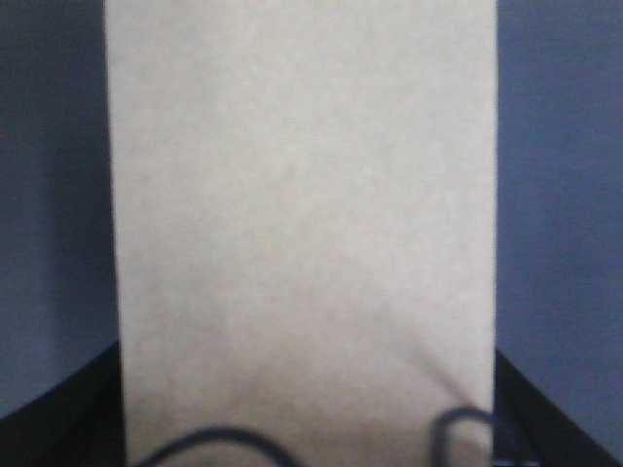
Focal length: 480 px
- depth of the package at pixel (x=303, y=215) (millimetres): 82
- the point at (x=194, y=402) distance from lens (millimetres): 77
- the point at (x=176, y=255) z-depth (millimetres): 80
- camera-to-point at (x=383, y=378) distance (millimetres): 77
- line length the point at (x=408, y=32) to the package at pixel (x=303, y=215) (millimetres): 35
